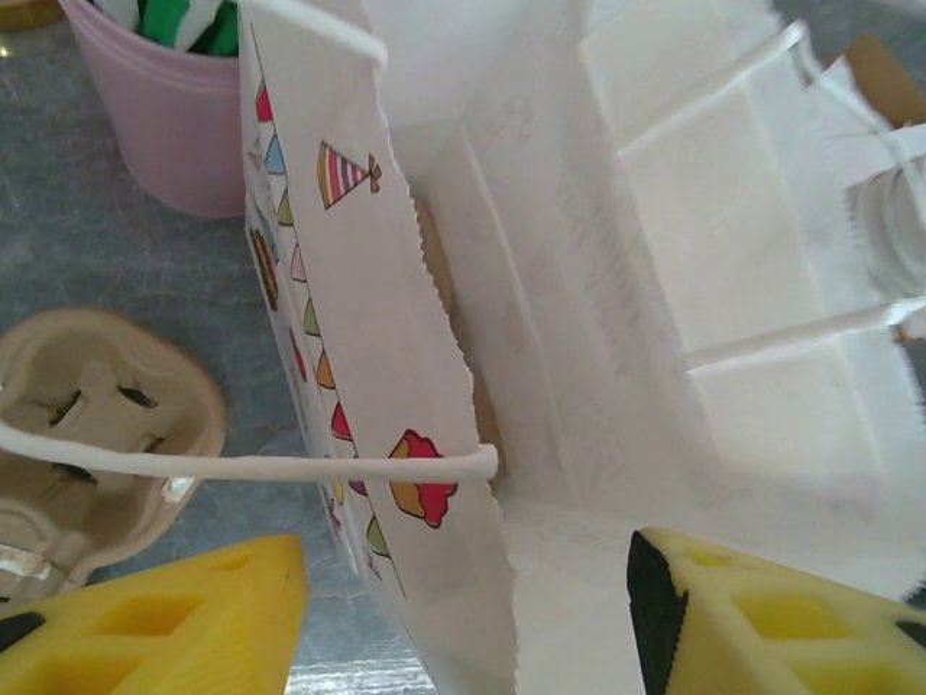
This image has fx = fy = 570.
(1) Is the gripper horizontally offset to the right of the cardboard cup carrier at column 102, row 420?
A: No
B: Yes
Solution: B: Yes
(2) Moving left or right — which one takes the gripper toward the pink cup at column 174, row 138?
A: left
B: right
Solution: A: left
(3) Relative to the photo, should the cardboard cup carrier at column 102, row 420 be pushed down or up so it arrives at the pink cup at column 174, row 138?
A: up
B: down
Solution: A: up
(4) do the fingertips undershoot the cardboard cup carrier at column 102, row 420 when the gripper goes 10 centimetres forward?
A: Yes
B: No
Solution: A: Yes
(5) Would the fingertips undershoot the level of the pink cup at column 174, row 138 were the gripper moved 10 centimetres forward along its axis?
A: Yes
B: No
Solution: A: Yes
